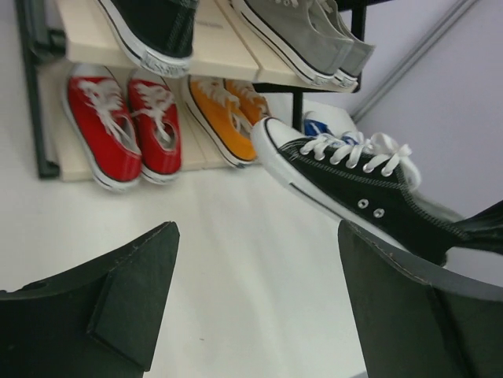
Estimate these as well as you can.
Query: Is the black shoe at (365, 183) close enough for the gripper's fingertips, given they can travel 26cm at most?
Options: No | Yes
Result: Yes
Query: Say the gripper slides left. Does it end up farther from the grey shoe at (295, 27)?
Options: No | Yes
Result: Yes
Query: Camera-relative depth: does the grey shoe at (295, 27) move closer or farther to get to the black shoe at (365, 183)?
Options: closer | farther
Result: closer
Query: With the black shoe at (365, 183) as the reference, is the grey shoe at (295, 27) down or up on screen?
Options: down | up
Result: up
